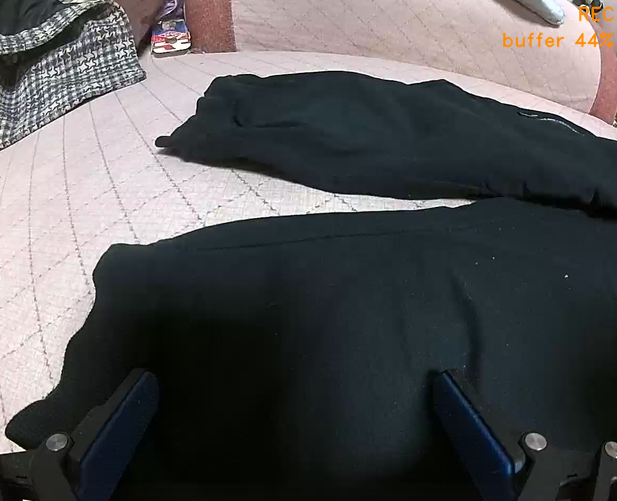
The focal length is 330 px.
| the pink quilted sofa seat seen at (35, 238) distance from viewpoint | 15.2 centimeters |
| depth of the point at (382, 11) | 36.2 centimeters |
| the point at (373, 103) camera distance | 22.3 centimeters |
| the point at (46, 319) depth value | 11.7 centimeters |
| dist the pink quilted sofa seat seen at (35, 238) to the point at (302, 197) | 17.1 centimeters |
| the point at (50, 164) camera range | 20.8 centimeters |
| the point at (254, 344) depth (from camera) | 10.5 centimeters |
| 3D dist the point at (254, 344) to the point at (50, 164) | 25.4 centimeters |
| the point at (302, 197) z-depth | 17.3 centimeters |
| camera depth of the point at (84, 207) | 16.9 centimeters |
